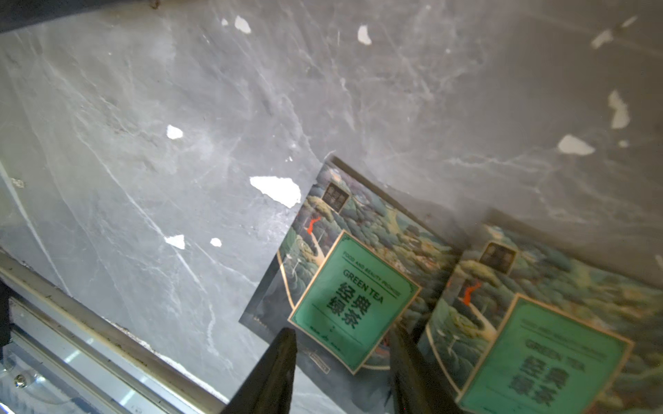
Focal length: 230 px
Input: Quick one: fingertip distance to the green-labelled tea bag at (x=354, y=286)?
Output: Estimated at 21 mm.
